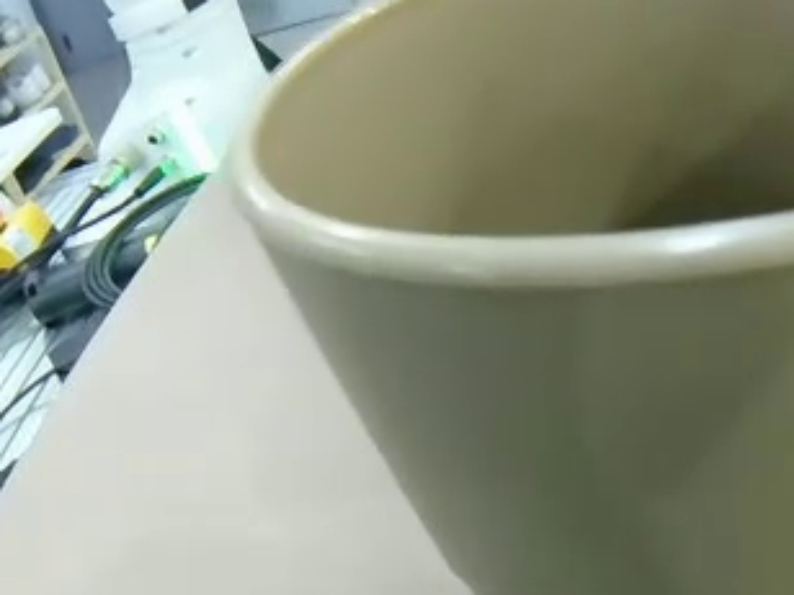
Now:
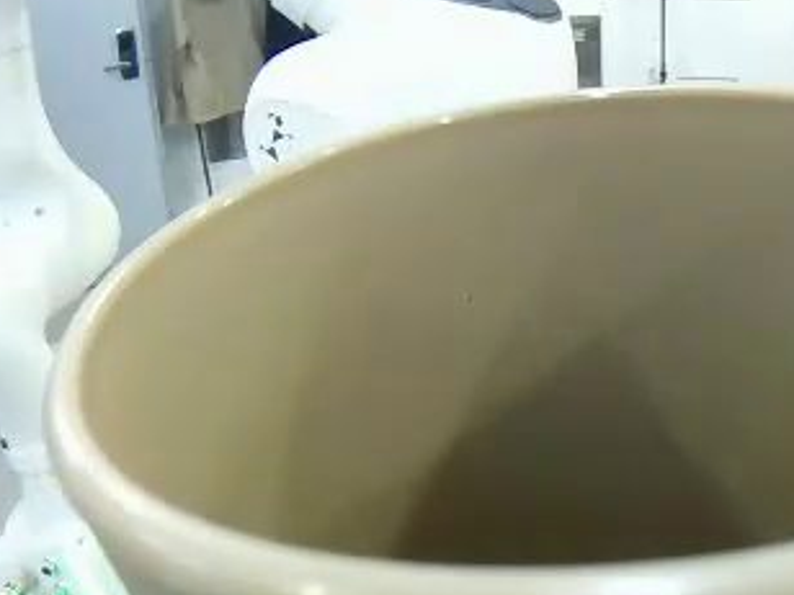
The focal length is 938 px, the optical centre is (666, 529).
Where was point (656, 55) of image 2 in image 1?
out of view
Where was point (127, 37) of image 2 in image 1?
out of view
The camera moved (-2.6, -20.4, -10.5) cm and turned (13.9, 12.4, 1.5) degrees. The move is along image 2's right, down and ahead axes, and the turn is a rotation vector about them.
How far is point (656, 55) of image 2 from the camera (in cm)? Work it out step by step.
In image 1: out of view, so can't triangulate
Depth: about 353.3 cm
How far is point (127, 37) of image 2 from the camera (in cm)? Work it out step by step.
In image 1: out of view, so can't triangulate
Depth: about 281.7 cm
